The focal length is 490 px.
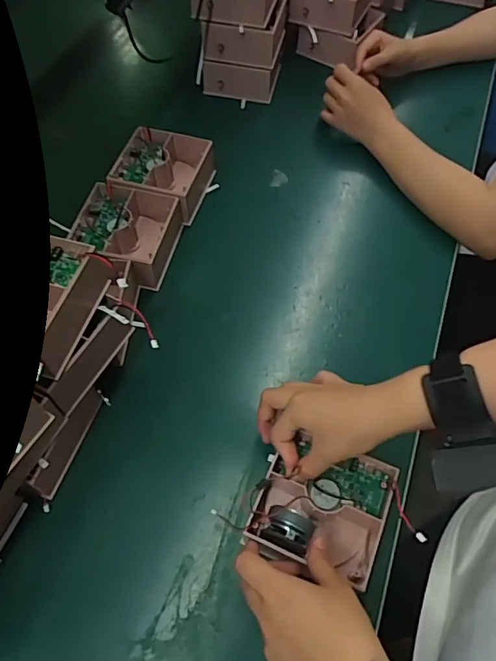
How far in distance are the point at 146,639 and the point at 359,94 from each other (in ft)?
2.12

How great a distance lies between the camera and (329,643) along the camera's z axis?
0.29 metres

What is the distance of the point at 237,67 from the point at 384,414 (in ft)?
1.82

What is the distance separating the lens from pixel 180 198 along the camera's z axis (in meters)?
0.57

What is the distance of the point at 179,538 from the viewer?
42.3cm

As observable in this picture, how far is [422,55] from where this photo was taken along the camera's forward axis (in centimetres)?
73.5

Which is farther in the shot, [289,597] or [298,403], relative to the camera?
[298,403]

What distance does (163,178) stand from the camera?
595 mm

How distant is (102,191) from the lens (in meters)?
0.57

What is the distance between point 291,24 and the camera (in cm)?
75.0

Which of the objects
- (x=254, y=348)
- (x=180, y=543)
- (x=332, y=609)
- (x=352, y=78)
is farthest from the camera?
(x=352, y=78)

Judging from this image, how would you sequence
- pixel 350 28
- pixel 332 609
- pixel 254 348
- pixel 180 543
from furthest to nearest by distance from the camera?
pixel 350 28, pixel 254 348, pixel 180 543, pixel 332 609

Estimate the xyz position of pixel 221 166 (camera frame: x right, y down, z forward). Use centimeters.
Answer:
(-3.5, -21.5, 64.6)

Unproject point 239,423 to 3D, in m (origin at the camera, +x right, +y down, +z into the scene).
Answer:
(-0.008, 0.093, 0.492)

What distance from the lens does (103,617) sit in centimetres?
39.0

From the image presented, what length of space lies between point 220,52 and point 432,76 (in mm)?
331

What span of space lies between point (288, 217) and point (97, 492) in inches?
15.12

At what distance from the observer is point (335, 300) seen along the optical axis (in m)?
0.55

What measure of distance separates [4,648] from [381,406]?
33.4cm

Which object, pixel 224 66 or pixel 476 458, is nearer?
pixel 476 458

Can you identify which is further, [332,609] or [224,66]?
[224,66]

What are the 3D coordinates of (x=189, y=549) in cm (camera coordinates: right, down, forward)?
(-5.0, 18.6, 41.9)

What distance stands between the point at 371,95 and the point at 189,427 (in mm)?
488
